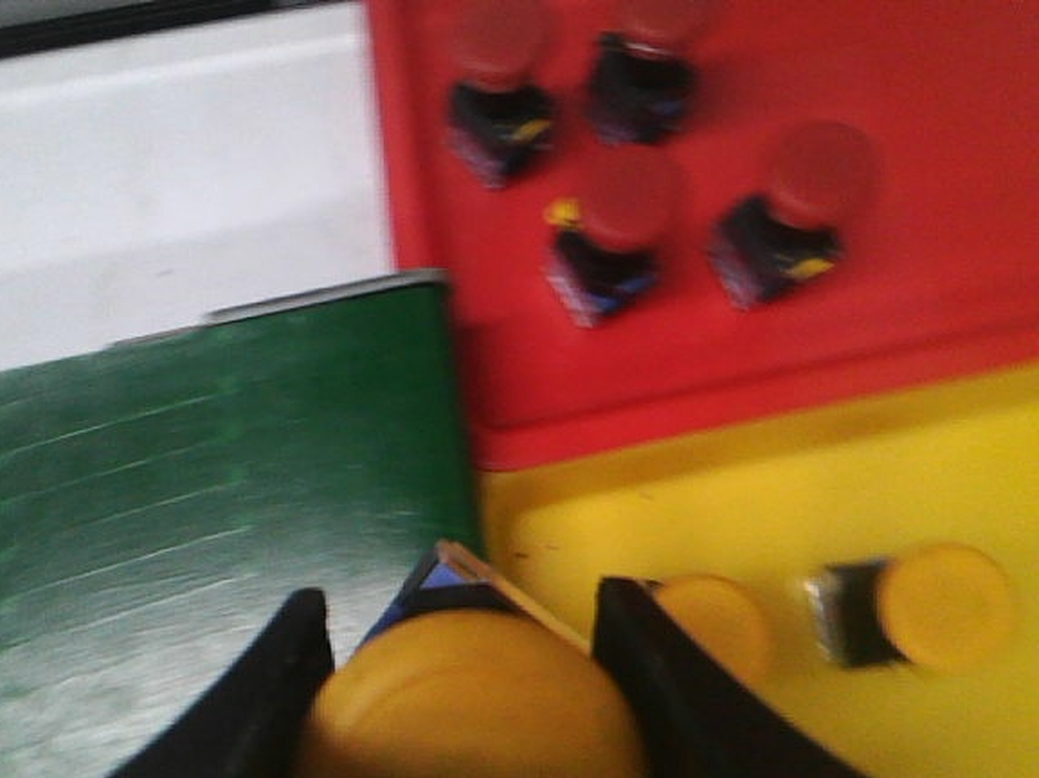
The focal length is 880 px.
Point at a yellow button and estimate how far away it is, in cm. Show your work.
Position in the image: (944, 602)
Opposite edges: (877, 607), (1014, 607)
Size in pixels = 1014 - 877 = 137 px
Real size ≈ 3.8 cm
Depth = focal length * real size / size in pixels = 880 * 3.8 / 137 = 24.4 cm
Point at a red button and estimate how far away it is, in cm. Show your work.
Position in the image: (825, 162)
Opposite edges: (769, 168), (876, 183)
Size in pixels = sqrt((876 - 769)^2 + (183 - 168)^2) = 108 px
Real size ≈ 3.4 cm
Depth = focal length * real size / size in pixels = 880 * 3.4 / 108 = 27.7 cm
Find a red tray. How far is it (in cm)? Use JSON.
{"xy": [933, 298], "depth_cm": 35.5}
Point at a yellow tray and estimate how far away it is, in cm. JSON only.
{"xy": [757, 503], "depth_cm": 33.5}
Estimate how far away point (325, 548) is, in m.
0.27
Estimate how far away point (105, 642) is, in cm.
26.8
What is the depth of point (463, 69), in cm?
31.0
